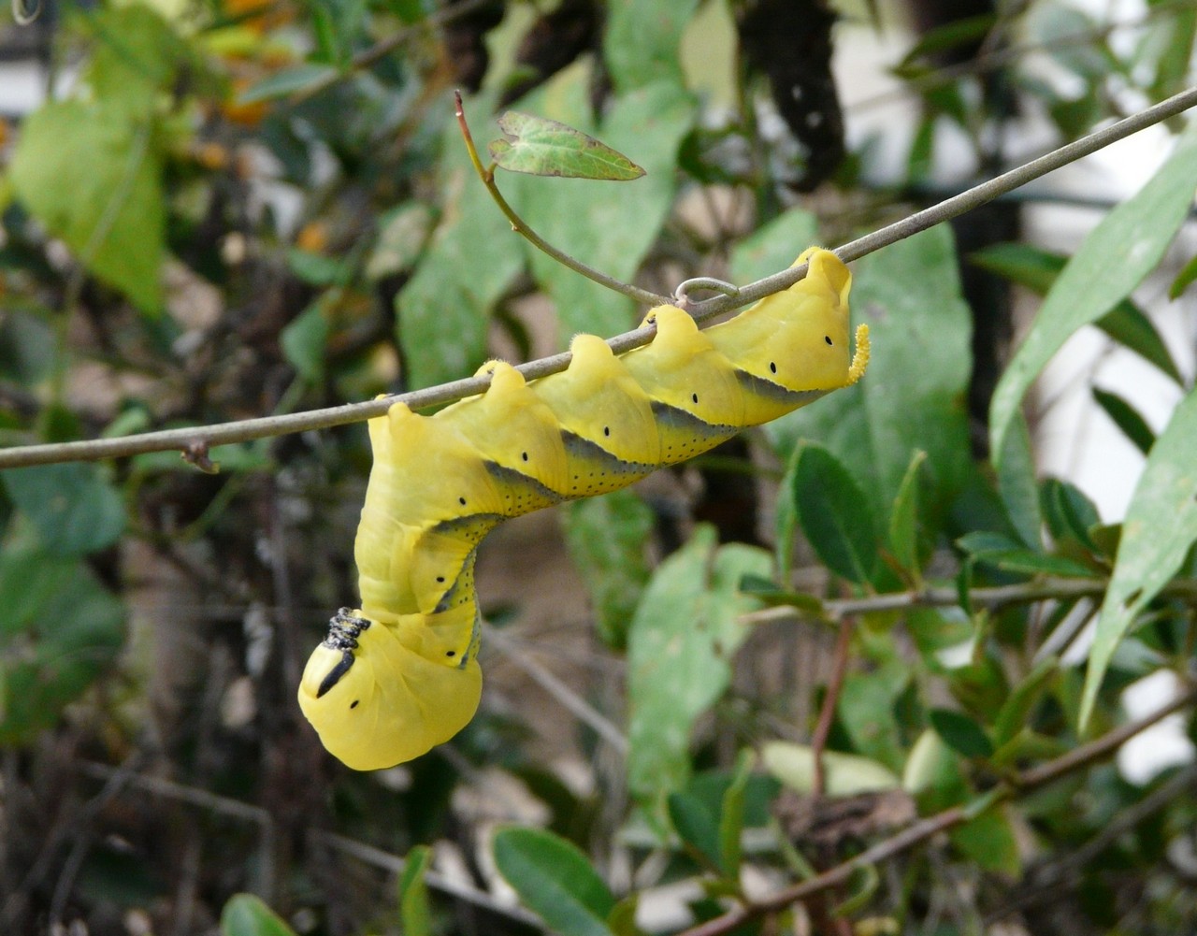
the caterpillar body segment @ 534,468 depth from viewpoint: 230mm
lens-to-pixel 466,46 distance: 338mm
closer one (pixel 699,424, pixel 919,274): pixel 699,424
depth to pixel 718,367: 237mm
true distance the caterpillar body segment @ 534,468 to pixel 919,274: 87mm
